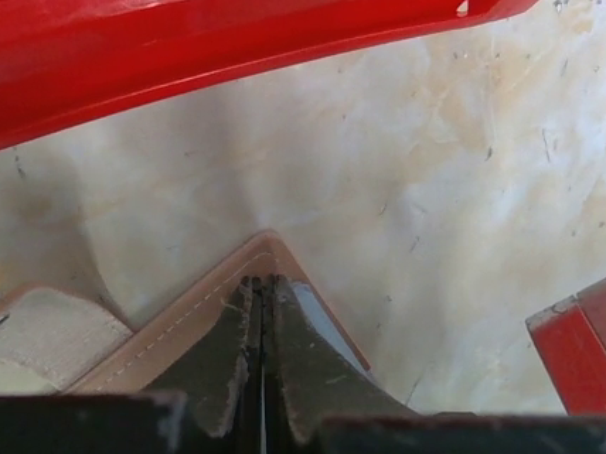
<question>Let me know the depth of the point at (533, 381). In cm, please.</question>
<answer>23.1 centimeters</answer>
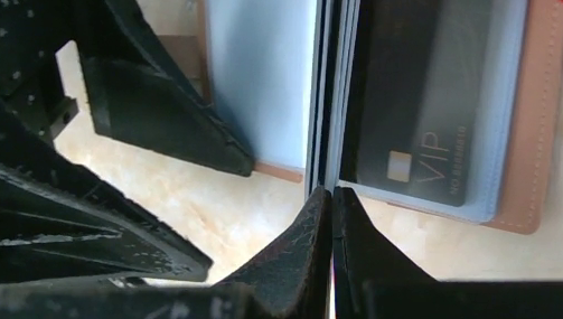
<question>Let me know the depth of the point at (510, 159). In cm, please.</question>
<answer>16.3 centimeters</answer>
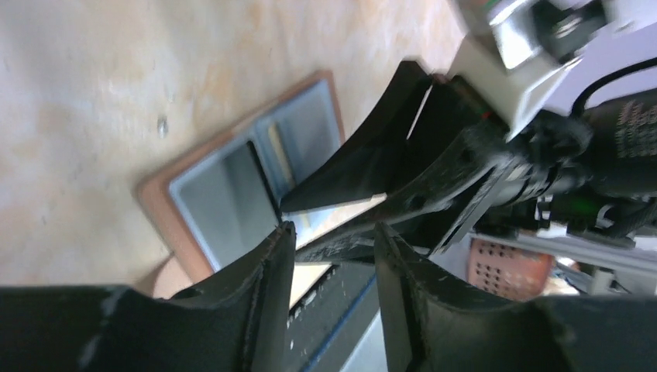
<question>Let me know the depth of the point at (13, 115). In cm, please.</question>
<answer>11.3 centimeters</answer>
